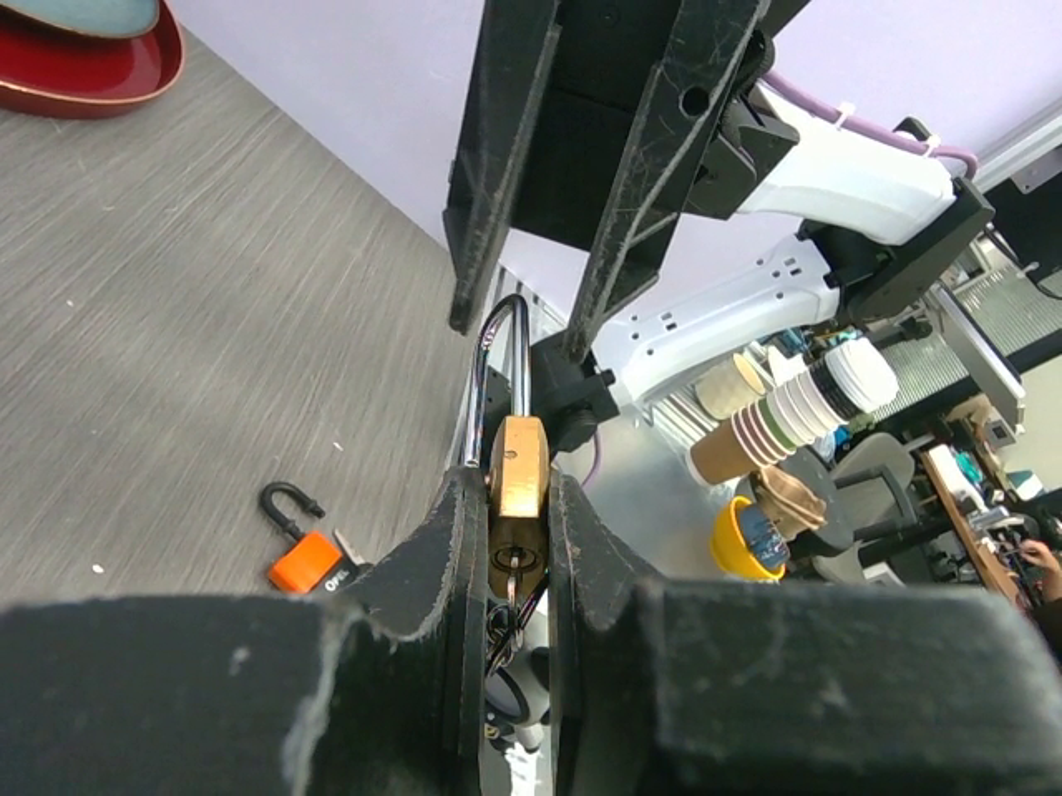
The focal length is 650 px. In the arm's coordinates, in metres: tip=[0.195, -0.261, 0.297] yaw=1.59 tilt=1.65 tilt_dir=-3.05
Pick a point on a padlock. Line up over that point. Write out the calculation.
Padlock: at (518, 480)
Where the gripper would land: (105, 775)
Gap right in the image ~ -0.013 m, after correcting for the viewing angle (in raw pixels, the point is right of the landing spot)
Gap up in the image ~ -0.017 m, after correcting for the viewing angle (in raw pixels, the point is above the landing spot)
Image right, in the arm's axes = (cos(yaw), sin(yaw)) = (cos(1.59), sin(1.59)) = (-0.019, 1.000)
Image up, in the arm's axes = (-sin(yaw), cos(yaw)) = (-1.000, -0.019)
Move = gap right * image right + gap up * image up = -0.013 * (-0.019, 1.000) + (-0.017) * (-1.000, -0.019) = (0.017, -0.013) m
Goal = tip + move = (0.195, -0.261) + (0.017, -0.013) = (0.212, -0.274) m
Length of the move = sqrt(0.017**2 + (-0.013)**2) = 0.021 m
Lined up before moving (within 0.02 m)? 0.021 >= 0.02, so no
